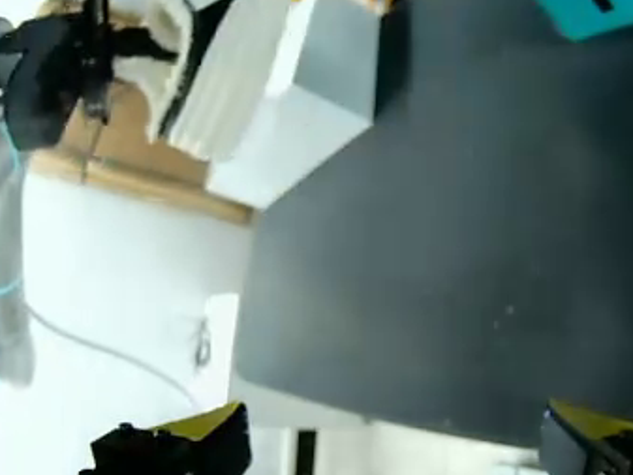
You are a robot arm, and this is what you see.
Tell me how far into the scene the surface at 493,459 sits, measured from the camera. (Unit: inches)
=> Roughly 37.7 in.
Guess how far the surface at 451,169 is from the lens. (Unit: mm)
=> Approximately 402 mm.
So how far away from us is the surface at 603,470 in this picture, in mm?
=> Depth: 54 mm.
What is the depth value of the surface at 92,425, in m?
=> The camera is 1.295 m from the surface at 92,425.
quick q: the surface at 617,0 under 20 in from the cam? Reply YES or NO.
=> YES.
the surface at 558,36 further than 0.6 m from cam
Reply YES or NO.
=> NO.
